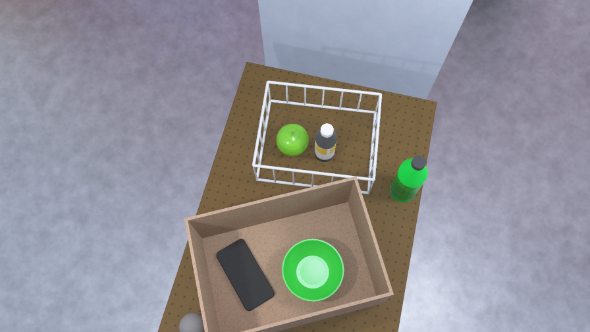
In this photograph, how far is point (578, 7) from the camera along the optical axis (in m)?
2.49

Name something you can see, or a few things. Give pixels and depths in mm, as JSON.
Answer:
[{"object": "ball", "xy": [191, 323], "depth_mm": 1116}, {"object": "bottle", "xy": [409, 179], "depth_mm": 1136}, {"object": "phone", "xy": [245, 275], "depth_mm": 1197}]

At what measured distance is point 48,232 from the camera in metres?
2.12

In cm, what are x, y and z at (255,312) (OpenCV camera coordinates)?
(-9.0, 33.6, 117.4)

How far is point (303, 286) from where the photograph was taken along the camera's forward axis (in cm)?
118.9

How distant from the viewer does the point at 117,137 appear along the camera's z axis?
7.440ft

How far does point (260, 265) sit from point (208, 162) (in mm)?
1078

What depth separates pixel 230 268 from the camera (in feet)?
3.95

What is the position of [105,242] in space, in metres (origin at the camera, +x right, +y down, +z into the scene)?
(-0.779, 0.315, 2.098)

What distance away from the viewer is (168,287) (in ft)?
6.66

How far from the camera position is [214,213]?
3.567ft

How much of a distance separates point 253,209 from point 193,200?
108.9 cm

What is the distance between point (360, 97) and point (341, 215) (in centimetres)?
29.8

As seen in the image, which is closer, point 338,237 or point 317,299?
point 317,299

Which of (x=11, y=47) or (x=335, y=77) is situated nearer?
(x=335, y=77)

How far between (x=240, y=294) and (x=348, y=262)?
0.26 meters

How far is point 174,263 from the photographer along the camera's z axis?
6.773ft

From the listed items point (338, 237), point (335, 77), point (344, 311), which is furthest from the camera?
point (335, 77)
